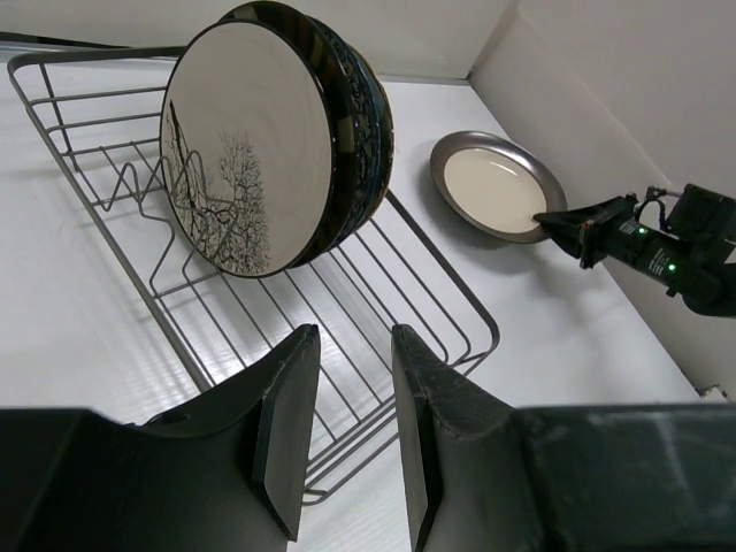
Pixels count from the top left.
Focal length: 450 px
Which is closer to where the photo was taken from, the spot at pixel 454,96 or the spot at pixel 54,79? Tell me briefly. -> The spot at pixel 54,79, by the look of it.
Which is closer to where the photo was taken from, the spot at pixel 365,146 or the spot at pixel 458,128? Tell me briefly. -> The spot at pixel 365,146, by the look of it.
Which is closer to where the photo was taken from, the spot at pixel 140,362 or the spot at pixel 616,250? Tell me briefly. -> The spot at pixel 140,362, by the look of it.
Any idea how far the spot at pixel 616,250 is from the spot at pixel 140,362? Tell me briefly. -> Just about 22.5 inches.
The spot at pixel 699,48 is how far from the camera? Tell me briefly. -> Close to 25.2 inches.
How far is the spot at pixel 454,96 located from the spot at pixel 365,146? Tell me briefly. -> I get 23.1 inches.
